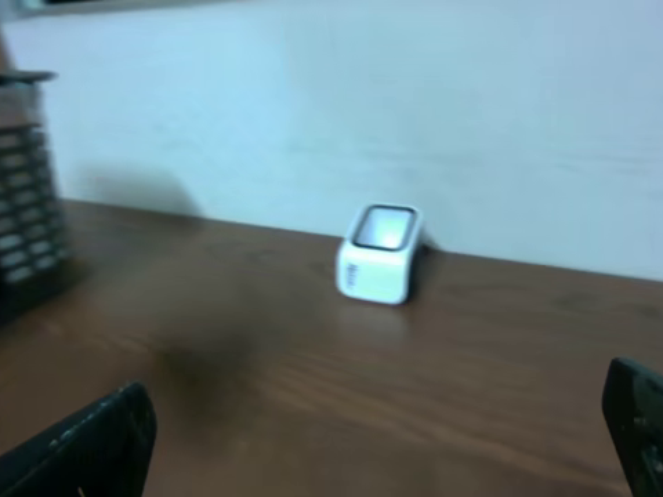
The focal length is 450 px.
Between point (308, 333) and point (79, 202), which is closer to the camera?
point (308, 333)

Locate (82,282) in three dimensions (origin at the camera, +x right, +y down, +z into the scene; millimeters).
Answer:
(-348, 47, 652)

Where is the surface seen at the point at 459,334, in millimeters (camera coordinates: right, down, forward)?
(141, 95, 483)

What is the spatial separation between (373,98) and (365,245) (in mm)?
213

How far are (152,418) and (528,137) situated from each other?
555 mm

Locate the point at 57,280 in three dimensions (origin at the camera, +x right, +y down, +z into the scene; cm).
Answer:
(-36.7, 4.4, 62.7)

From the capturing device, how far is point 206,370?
1.523ft

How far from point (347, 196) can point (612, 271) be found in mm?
386

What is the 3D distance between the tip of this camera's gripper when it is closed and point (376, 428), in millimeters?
310

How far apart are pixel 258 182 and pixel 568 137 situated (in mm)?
474

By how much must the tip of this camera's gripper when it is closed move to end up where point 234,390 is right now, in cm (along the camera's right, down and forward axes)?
(-9.9, 10.1, 34.1)

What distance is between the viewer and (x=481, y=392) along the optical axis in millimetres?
404

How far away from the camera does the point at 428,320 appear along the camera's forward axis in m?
0.509

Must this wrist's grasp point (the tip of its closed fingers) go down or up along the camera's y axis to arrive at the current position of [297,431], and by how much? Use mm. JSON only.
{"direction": "down", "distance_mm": 121}

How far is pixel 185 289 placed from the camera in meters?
0.615

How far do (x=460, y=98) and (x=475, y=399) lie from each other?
0.368m

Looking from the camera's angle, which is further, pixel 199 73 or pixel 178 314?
pixel 199 73

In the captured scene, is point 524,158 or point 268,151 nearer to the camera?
point 524,158

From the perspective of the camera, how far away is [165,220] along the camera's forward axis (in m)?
0.849

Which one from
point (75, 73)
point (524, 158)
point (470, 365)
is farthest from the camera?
point (75, 73)

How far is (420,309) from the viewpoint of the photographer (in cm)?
53.0

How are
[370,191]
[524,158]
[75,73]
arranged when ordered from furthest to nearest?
[75,73] → [370,191] → [524,158]

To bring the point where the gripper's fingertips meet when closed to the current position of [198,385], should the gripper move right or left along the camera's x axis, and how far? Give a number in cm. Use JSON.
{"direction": "left", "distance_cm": 13.5}

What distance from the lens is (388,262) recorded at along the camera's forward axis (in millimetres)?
513

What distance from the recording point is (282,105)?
26.73 inches

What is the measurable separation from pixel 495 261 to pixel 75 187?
2.861 feet

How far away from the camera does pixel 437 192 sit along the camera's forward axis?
0.626 m
